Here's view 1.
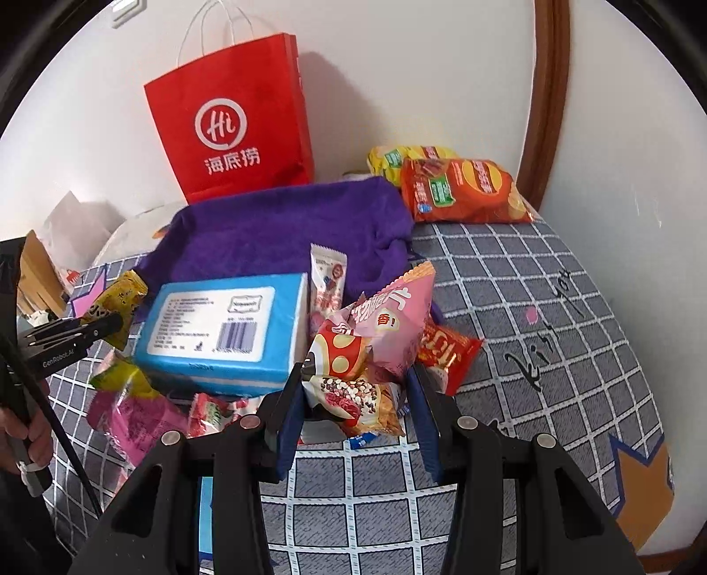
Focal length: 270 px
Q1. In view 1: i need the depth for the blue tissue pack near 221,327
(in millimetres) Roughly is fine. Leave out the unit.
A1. 184

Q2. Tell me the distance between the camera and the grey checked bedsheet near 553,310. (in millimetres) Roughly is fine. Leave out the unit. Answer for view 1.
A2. 245

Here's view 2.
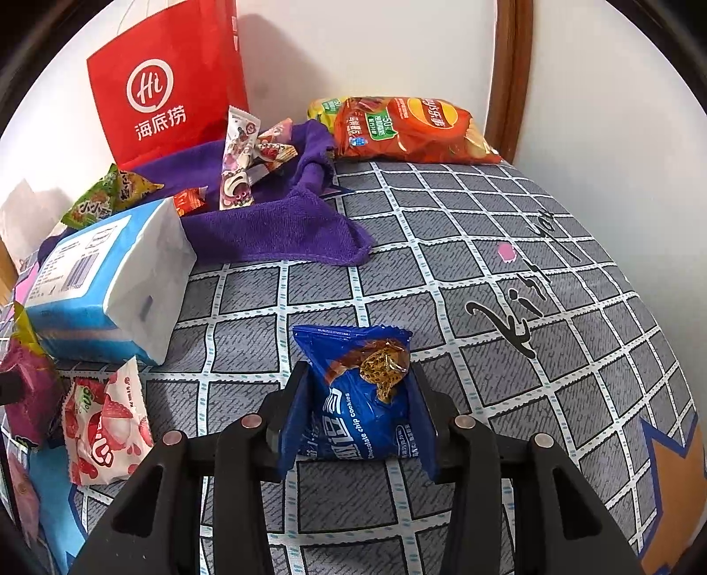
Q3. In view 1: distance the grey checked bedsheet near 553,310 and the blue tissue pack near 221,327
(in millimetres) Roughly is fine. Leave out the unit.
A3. 322

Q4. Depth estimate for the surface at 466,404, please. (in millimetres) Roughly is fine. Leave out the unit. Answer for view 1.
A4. 193

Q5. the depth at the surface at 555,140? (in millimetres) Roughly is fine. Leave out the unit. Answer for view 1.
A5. 380

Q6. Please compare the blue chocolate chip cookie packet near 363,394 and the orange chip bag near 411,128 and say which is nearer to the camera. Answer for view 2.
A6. blue chocolate chip cookie packet

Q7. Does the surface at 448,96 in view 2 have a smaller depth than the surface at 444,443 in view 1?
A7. no

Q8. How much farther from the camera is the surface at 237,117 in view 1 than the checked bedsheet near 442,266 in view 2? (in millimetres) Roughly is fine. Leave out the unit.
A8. 127

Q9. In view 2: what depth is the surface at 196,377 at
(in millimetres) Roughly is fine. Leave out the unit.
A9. 116

